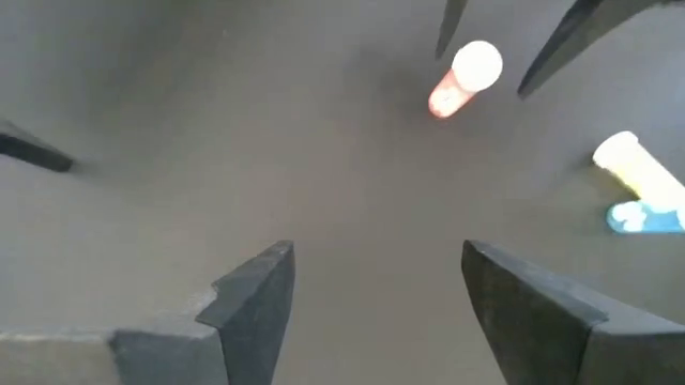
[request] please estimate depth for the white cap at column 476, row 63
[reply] 20.0 centimeters.
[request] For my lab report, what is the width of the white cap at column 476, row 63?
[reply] 2.8 centimeters.
